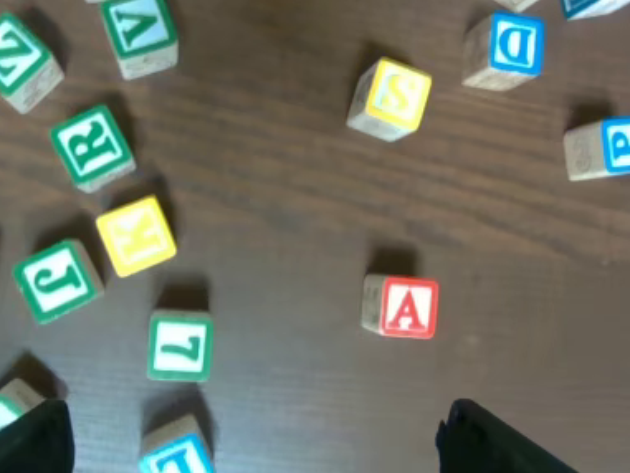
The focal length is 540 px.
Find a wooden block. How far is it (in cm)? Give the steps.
Location: (138, 19)
Edge pixels: (111, 43), (172, 23)
Span in the image = sqrt((172 - 111)^2 + (43 - 23)^2) = 64 px
Real span: about 3.1 cm
Depth = focal length * real span / span in the image = 540 * 3.1 / 64 = 26.2 cm
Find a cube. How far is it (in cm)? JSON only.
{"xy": [9, 57], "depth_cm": 24.5}
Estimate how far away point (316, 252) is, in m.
0.296
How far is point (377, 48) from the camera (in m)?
0.303
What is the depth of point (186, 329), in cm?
25.5
